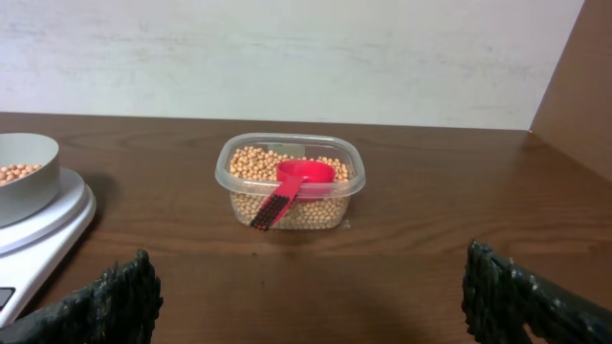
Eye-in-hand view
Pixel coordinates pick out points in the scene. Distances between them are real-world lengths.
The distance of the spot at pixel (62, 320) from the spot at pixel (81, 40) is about 0.608 m.
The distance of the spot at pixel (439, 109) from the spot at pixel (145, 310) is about 0.665 m.
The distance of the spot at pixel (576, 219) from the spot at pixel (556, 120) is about 0.297 m.
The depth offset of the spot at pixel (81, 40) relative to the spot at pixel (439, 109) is -0.127 m.
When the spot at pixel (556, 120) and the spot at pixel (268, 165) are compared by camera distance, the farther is the spot at pixel (556, 120).
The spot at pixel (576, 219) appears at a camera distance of 0.407 m.
